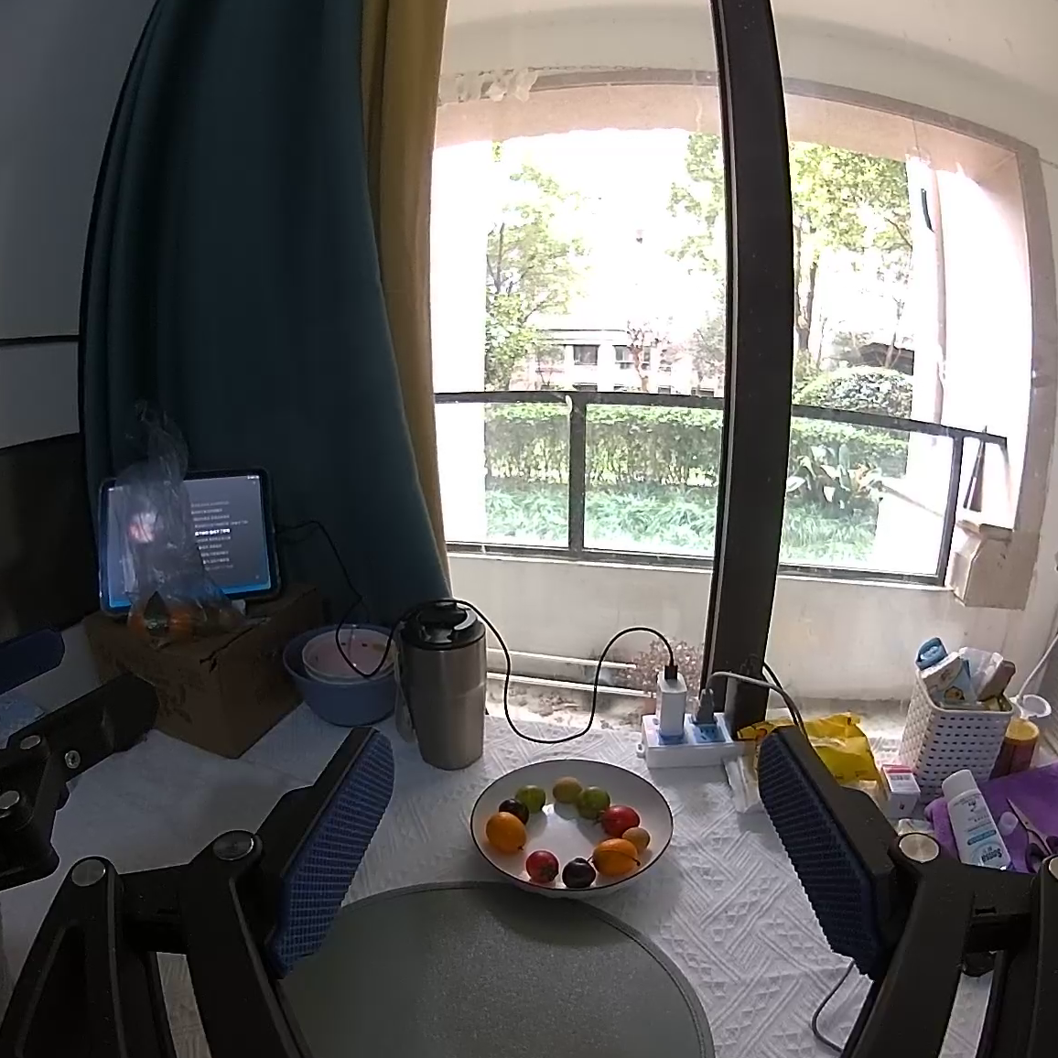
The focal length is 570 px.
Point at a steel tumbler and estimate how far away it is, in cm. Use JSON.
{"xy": [447, 685], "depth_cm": 53.2}
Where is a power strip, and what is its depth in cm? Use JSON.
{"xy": [689, 740], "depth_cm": 58.2}
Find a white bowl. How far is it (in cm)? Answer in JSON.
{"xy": [650, 804], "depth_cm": 49.0}
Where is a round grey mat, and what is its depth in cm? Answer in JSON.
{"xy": [492, 1015], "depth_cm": 29.0}
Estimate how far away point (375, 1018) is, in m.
0.275
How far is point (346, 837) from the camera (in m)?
0.094
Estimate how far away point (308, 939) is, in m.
0.072
